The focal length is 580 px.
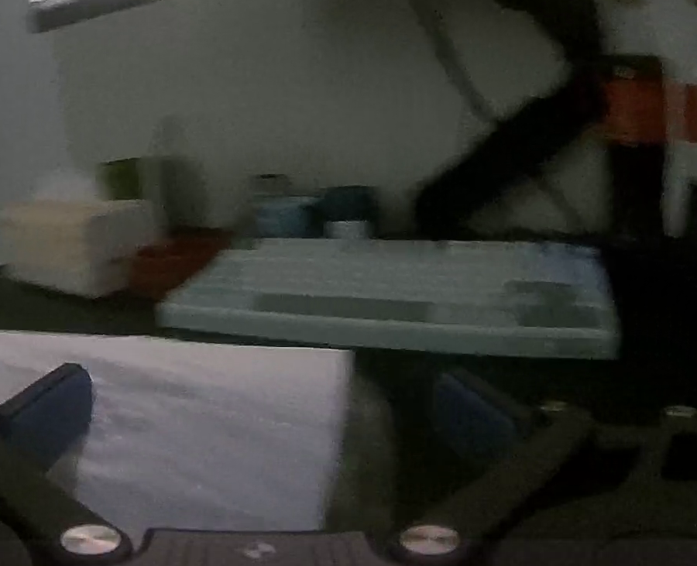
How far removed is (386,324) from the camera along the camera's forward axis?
363 mm

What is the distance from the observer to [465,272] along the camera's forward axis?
16.19 inches

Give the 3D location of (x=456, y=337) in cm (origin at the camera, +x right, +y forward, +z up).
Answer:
(6.6, 35.0, -3.3)

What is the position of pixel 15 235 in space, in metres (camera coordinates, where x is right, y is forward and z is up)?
(-0.331, 0.509, 0.043)

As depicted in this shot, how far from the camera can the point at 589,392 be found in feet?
0.96

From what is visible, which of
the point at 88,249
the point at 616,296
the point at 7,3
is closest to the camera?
the point at 616,296

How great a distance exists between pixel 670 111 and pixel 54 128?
802 millimetres

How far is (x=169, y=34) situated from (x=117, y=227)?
32.3 centimetres

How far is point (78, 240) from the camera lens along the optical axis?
0.47 m

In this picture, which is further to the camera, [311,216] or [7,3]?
[7,3]

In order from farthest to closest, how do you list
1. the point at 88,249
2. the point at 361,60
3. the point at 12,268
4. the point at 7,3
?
the point at 7,3, the point at 361,60, the point at 12,268, the point at 88,249

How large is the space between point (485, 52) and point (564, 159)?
13.9cm

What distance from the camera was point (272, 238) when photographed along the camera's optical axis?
0.55 metres

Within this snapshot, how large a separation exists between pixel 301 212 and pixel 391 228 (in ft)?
0.48

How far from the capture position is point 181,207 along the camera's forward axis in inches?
29.40

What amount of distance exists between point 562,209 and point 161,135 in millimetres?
510

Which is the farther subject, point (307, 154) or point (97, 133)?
point (97, 133)

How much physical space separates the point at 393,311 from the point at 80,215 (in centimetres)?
29.0

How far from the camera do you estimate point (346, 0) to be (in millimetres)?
593

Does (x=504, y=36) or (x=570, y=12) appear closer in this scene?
(x=570, y=12)

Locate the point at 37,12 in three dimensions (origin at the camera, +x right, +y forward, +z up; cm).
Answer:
(-27.2, 42.0, 24.1)

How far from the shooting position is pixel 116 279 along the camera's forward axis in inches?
19.72

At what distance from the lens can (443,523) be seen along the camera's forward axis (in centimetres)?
6.6
